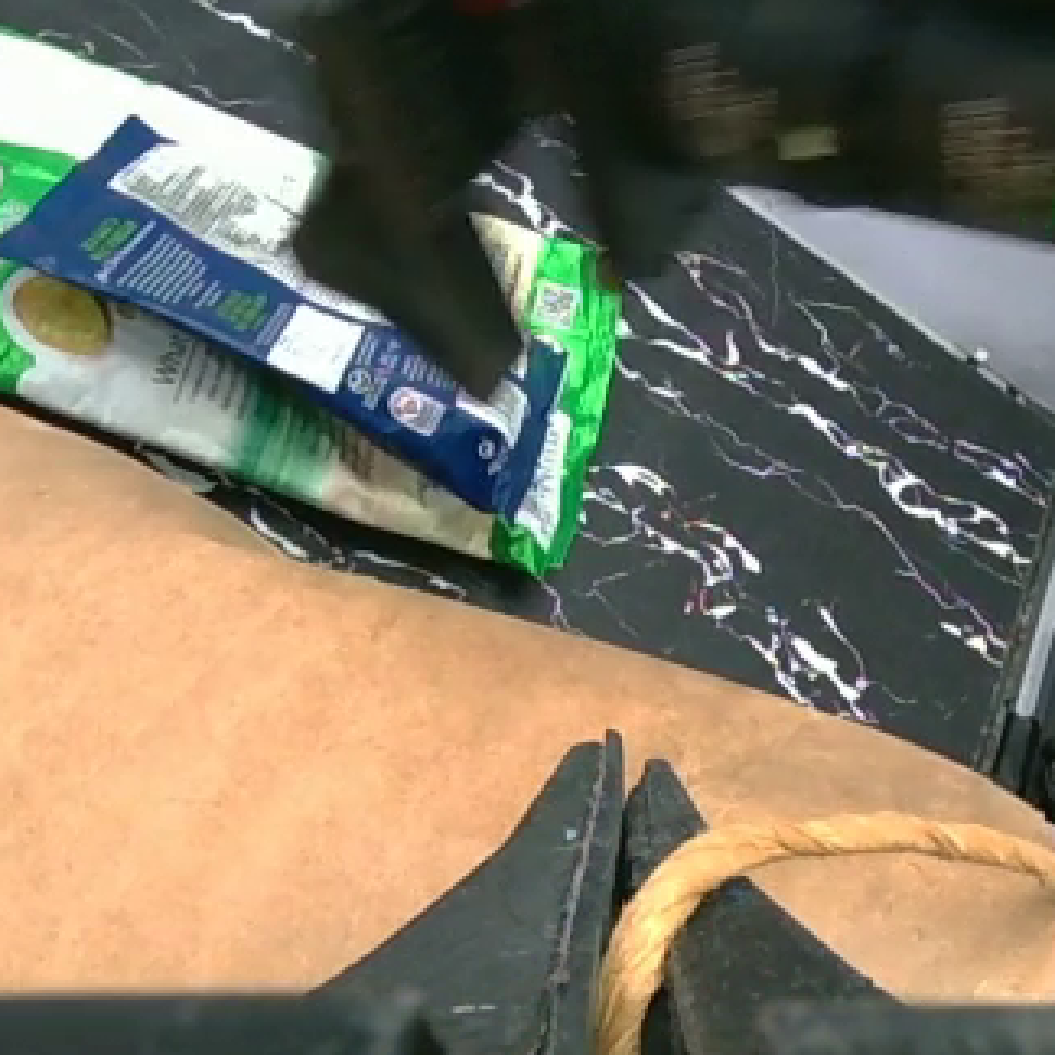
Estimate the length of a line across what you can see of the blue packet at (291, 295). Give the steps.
Real size ≈ 19.2 cm
Edge pixels: (66, 177), (544, 429)
Apparent size = √((544 − 66)² + (429 − 177)²) = 540 px
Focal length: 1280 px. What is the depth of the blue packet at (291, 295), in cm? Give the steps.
Depth = focal length × real size / apparent size = 1280 × 19.2 / 540 = 45.5 cm
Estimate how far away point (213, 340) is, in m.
0.422
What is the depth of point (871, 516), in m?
0.615
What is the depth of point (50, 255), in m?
0.408
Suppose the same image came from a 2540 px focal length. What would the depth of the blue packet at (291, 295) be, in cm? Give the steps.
Depth = focal length × real size / apparent size = 2540 × 19.2 / 540 = 90.3 cm
